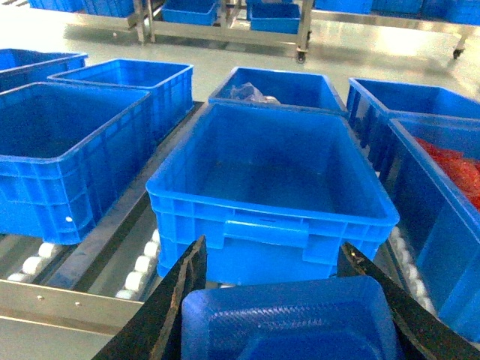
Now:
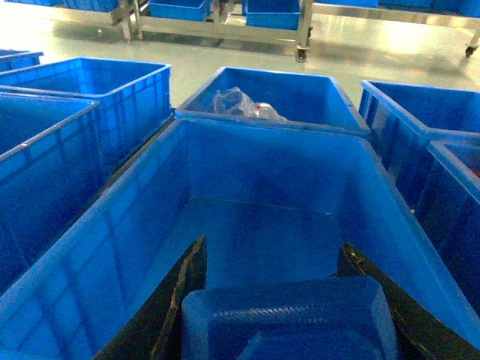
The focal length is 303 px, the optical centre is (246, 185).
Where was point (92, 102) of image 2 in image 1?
[147, 92]
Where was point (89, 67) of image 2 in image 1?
[126, 67]
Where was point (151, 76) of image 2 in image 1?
[180, 74]
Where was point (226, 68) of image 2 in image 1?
[238, 68]
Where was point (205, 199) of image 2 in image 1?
[228, 164]
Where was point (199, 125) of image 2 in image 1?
[226, 108]
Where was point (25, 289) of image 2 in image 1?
[160, 174]
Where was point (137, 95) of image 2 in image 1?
[172, 88]
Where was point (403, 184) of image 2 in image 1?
[373, 156]
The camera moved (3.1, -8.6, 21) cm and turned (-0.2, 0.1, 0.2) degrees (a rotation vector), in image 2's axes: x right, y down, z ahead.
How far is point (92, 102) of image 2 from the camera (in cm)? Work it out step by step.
Match in image 1: (147, 92)
Lens distortion: small
With the camera's turn undone = (147, 92) rotated by (0.2, -0.1, -0.2) degrees = (146, 91)
Shift in x = 146 - 92 = 54 px
Pixels from centre = 146 - 246 = -100 px
Depth = (focal length × move right - pixels from centre × move ahead) / shift = (303 × 3.1 - (-100) × 21) / 54 = (939.3 - (-2100)) / 54 = 3039.3 / 54 = 56.3 cm
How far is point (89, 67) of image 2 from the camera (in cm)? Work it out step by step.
Match in image 1: (126, 67)
Lens distortion: small
With the camera's turn undone = (126, 67) rotated by (0.2, -0.1, -0.2) degrees = (125, 66)
Shift in x = 125 - 89 = 36 px
Pixels from centre = 125 - 246 = -121 px
Depth = (focal length × move right - pixels from centre × move ahead) / shift = (303 × 3.1 - (-121) × 21) / 36 = (939.3 - (-2541)) / 36 = 3480.3 / 36 = 96.7 cm
